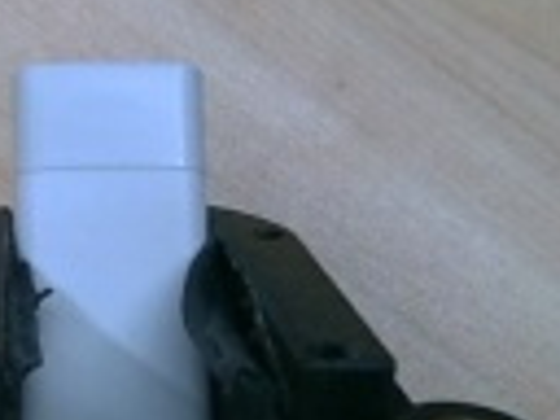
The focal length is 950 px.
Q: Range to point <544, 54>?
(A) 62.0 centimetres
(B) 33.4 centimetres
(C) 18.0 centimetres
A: (C)
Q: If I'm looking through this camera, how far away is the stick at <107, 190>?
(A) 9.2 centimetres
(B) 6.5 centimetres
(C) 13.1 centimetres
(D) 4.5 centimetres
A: (A)
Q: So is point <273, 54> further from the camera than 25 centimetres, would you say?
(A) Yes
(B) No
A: (B)
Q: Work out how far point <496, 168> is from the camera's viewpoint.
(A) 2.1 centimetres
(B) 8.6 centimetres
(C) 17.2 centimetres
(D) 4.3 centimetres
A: (C)
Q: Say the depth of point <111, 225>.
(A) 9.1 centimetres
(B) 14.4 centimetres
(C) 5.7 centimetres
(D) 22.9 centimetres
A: (A)
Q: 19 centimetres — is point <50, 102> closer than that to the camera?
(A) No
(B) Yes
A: (B)
